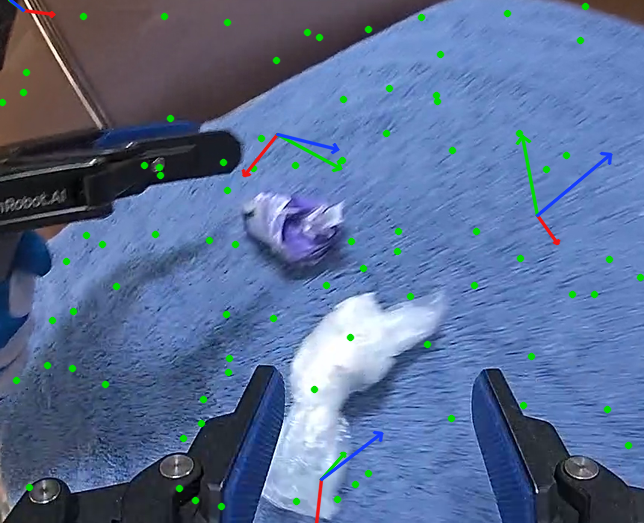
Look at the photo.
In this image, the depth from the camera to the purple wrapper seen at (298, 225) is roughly 23.9cm.
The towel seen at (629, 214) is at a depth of 20.7cm.
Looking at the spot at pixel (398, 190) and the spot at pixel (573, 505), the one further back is the spot at pixel (398, 190).
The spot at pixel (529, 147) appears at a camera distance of 26.0cm.
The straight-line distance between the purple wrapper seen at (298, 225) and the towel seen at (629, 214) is 18.0cm.
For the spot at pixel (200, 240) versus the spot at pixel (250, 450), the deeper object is the spot at pixel (200, 240).
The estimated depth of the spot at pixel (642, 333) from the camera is 16.7cm.
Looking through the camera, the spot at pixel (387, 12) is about 46.4cm away.
